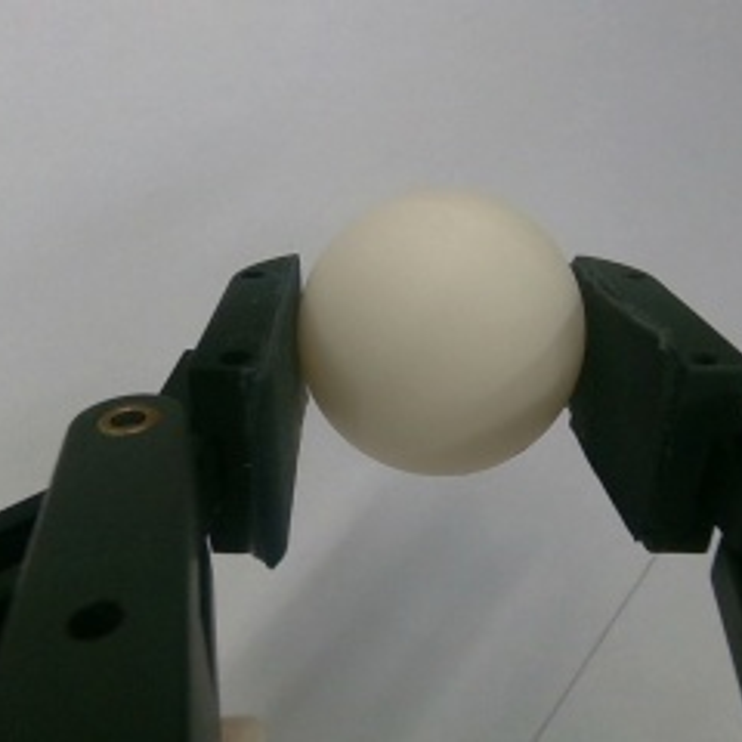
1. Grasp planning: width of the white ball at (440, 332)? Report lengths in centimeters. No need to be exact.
~4cm
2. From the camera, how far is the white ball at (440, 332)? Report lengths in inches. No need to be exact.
~4in
